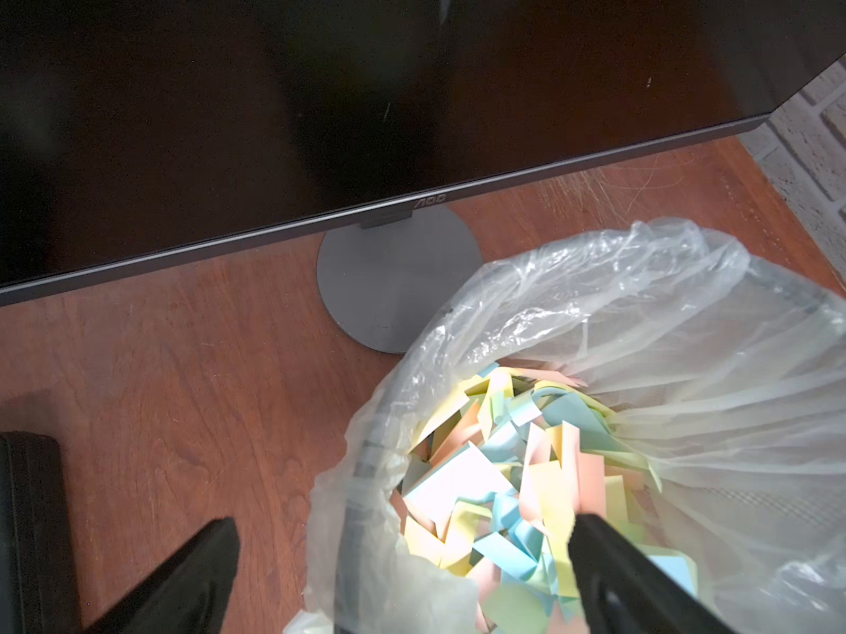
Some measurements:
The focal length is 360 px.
- The bin liner closer than 30 centimeters to the fingertips?
- Yes
- Would moving the gripper 24 centimeters in its pointing direction leave it still before the yellow note near (547, 474)?
- No
- Should the hand be moved left or right to match up with the yellow note near (547, 474)? Use a full sentence.
- Relative to the gripper, the yellow note near (547, 474) is on the right.
